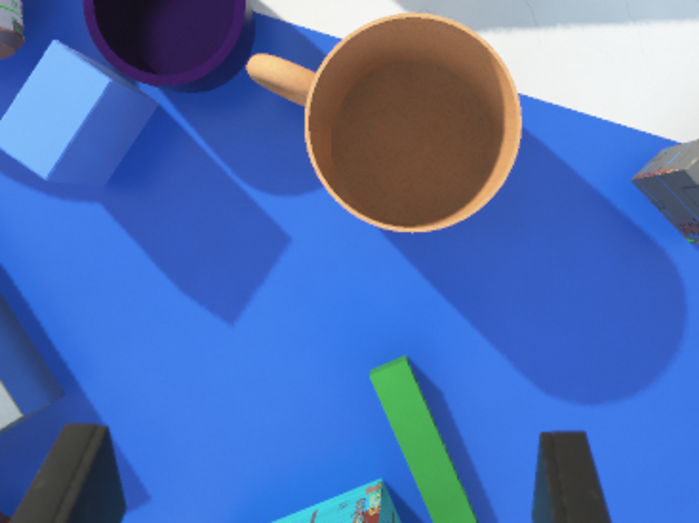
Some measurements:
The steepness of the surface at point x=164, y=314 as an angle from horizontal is 0 degrees.
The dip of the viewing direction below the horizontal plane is 86 degrees.
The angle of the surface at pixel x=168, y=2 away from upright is 90 degrees.
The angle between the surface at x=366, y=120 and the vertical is 90 degrees.
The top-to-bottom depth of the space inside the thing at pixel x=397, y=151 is 7.9 centimetres.
